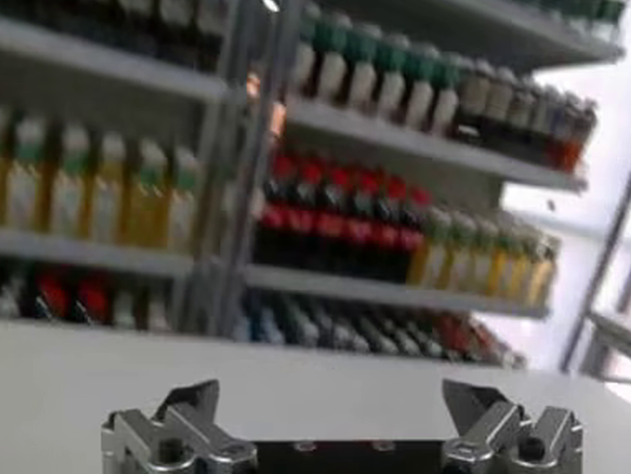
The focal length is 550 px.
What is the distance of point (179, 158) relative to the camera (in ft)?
3.586

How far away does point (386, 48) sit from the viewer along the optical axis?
121.7 cm

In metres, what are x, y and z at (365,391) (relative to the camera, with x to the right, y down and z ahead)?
(0.053, 0.168, 0.588)

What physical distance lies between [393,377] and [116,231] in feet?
2.190

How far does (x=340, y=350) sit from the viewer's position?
127.8 centimetres

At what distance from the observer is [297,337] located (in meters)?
1.274

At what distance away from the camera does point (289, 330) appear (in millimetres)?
1303

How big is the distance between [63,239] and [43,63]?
468 mm

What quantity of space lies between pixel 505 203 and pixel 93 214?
4.199ft

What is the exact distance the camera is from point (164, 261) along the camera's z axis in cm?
108.2

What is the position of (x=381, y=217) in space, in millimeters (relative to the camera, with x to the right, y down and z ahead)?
(152, -43, 1275)

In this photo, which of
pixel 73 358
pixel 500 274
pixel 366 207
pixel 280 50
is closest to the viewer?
pixel 73 358

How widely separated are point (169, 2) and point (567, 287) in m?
2.052

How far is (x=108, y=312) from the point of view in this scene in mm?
1147

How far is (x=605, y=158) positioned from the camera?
225.6 centimetres

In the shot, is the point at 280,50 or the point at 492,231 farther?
the point at 492,231

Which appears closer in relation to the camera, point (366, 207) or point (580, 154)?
point (366, 207)
